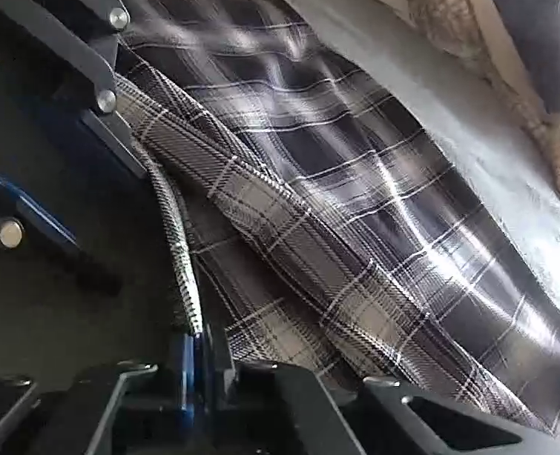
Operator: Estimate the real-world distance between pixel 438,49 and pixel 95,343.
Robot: 54.4 centimeters
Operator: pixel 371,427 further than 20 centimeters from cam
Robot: no
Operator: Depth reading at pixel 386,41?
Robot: 52.3 centimeters
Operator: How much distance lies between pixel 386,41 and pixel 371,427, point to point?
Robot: 49.7 centimeters
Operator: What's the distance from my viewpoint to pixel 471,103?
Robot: 53.7 centimeters
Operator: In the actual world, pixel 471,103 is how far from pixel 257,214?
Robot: 41.6 centimeters
